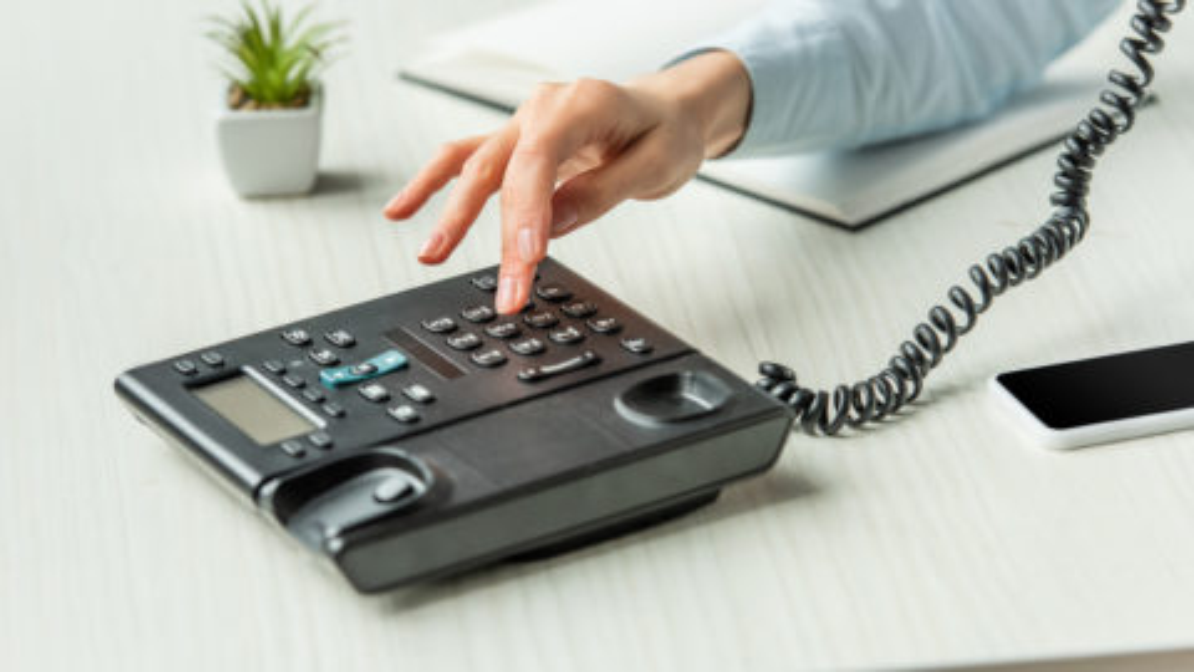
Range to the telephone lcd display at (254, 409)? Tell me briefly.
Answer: 1.31 m, roughly.
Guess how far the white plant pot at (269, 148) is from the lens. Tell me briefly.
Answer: 1.64 m, roughly.
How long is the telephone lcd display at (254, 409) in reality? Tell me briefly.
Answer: Looks like 0.06 m.
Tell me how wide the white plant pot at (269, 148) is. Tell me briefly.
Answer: Best guess: 0.06 m.
